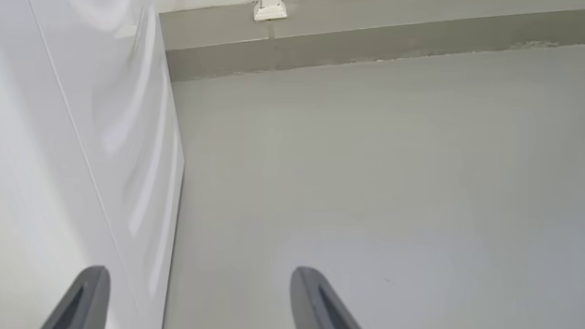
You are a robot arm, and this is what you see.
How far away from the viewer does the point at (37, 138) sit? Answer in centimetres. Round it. 23 cm
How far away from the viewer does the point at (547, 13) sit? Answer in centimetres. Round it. 97 cm
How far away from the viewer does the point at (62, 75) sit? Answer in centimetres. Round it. 26 cm
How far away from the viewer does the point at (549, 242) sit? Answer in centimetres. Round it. 60 cm
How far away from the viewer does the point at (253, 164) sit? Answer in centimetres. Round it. 73 cm
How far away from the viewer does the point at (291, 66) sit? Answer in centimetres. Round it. 96 cm
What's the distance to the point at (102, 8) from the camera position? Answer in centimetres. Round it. 34 cm
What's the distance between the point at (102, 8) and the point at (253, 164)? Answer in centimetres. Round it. 42 cm
